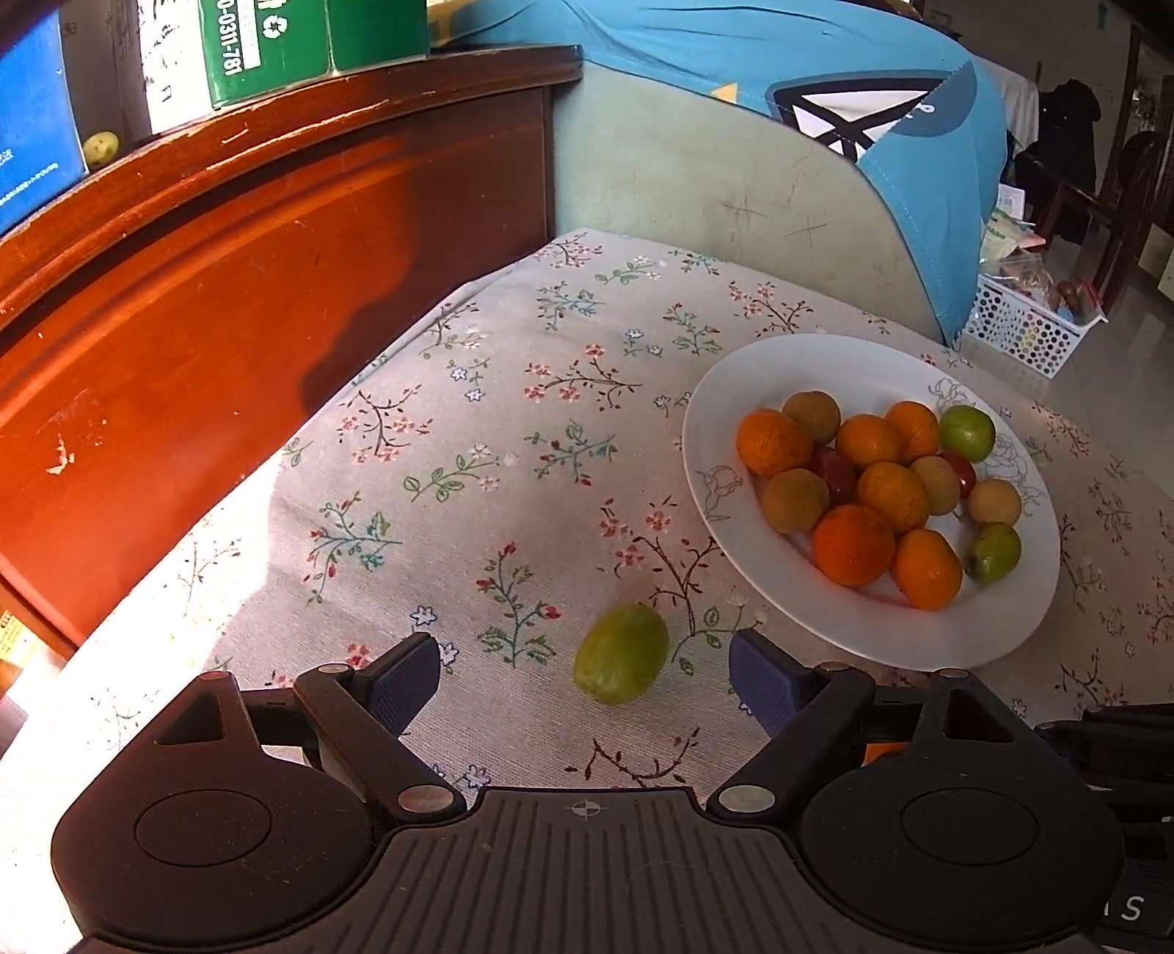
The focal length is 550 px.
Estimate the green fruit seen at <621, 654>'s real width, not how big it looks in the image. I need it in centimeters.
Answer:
3 centimeters
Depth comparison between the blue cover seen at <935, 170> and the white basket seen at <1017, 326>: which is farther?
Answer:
The white basket
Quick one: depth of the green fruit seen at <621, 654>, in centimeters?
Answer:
17 centimeters
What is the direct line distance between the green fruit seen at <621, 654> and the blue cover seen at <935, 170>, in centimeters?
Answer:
33 centimeters
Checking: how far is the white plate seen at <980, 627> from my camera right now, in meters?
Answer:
0.18 meters
